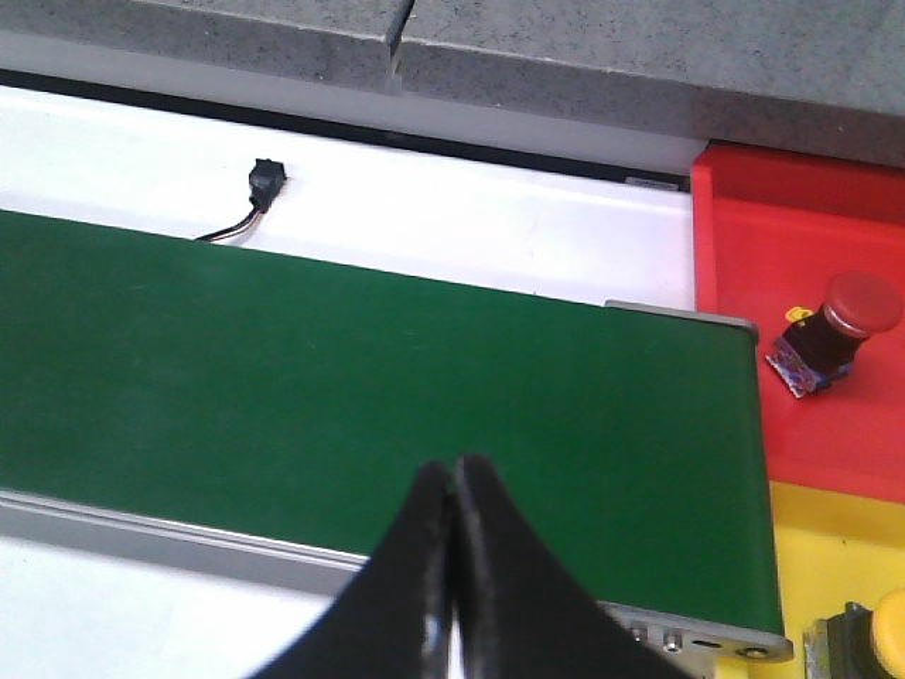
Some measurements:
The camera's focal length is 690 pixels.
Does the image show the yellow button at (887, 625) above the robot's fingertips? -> No.
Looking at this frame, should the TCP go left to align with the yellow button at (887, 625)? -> no
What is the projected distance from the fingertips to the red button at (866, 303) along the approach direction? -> Something like 0.246 meters.
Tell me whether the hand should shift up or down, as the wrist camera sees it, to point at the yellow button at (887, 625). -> Camera frame says down.
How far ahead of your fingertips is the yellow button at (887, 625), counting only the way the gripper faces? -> The yellow button at (887, 625) is 0.116 meters ahead.
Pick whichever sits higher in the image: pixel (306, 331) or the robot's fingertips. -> Pixel (306, 331) is higher in the image.
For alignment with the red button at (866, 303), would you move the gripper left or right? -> Right, as far as I can tell.
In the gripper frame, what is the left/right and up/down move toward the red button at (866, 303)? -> Shift 0.210 meters to the right and 0.047 meters down.
